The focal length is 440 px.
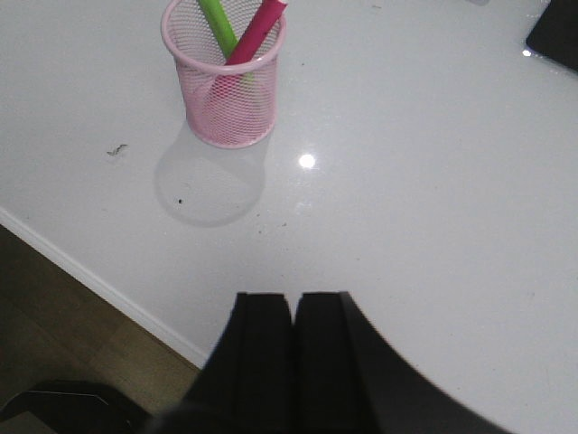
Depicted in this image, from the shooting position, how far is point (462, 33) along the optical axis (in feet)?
1.559

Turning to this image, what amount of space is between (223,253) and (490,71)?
0.325 m

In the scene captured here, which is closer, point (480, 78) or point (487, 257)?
point (487, 257)

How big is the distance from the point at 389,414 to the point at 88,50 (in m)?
0.455

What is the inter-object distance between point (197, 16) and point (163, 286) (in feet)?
0.684

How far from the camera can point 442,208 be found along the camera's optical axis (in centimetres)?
38.0

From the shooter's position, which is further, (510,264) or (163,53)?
(163,53)

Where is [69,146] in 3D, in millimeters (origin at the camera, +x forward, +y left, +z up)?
(385, 185, 51)

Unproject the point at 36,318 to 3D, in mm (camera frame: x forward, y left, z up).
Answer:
(1026, 570, -256)

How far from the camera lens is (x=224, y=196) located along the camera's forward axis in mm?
372

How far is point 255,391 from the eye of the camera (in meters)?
0.080

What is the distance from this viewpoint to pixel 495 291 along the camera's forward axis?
0.349 meters

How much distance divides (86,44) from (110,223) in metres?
0.197

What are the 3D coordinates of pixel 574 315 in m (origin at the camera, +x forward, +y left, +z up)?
(0.344, -0.222, -0.083)

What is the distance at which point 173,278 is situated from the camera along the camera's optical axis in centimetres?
33.9

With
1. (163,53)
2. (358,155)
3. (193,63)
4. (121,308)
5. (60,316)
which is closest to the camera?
(193,63)

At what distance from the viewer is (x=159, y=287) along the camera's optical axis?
33.5 centimetres

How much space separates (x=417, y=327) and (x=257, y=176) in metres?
0.175

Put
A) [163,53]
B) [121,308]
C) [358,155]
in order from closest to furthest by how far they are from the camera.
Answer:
1. [121,308]
2. [358,155]
3. [163,53]

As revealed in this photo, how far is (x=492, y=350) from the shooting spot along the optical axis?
1.079 feet

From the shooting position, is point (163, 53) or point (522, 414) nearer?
point (522, 414)

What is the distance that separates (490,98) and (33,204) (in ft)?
1.385

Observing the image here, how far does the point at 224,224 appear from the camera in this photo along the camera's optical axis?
0.361m
